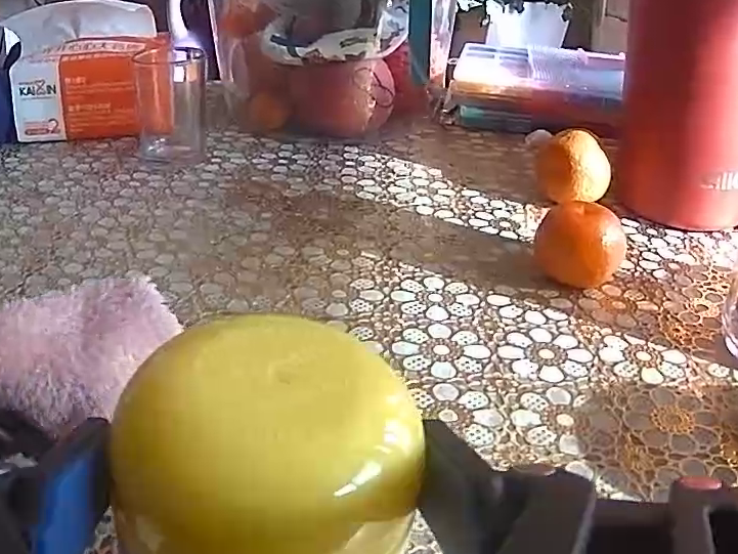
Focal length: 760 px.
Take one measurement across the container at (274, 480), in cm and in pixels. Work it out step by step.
True size ≈ 5.1 cm
Opposite edges: (112, 479), (423, 479)
Apparent size = 423 - 112 = 311 px
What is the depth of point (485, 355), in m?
0.333
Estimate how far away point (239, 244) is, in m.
0.436
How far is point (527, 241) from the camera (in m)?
0.435
